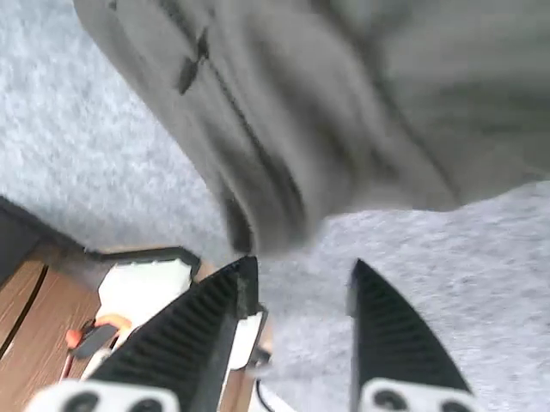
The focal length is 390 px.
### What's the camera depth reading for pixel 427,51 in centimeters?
About 11.7 centimeters.

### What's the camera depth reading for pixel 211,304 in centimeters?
About 10.9 centimeters.

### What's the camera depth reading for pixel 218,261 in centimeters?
About 22.1 centimeters.

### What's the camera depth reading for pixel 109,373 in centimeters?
About 8.0 centimeters.

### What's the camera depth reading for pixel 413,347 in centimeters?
About 8.8 centimeters.

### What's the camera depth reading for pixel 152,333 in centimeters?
About 9.3 centimeters.

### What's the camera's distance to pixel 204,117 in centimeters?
About 15.1 centimeters.

